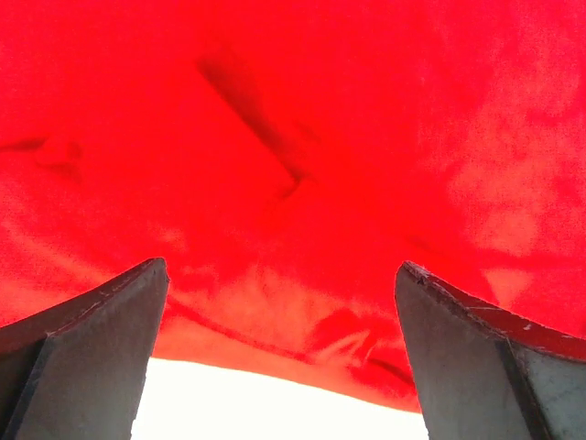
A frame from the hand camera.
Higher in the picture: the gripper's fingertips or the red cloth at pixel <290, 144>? the red cloth at pixel <290, 144>
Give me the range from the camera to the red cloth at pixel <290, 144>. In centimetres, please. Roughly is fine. 17 centimetres
